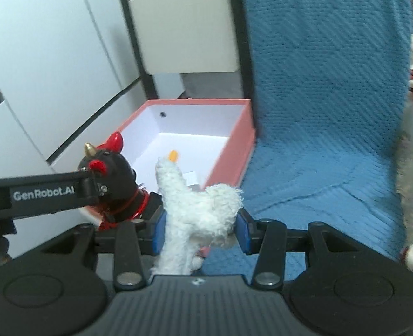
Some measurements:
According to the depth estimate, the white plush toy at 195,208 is 13.8 centimetres from the camera.
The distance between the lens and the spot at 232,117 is 58.9 centimetres.
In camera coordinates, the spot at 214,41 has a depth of 50.0 centimetres.
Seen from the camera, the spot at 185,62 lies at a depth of 57.9 centimetres.
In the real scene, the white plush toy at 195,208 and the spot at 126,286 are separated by 8.5 centimetres, point to point.
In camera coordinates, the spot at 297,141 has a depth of 54.8 centimetres.
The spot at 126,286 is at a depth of 5.5 centimetres.
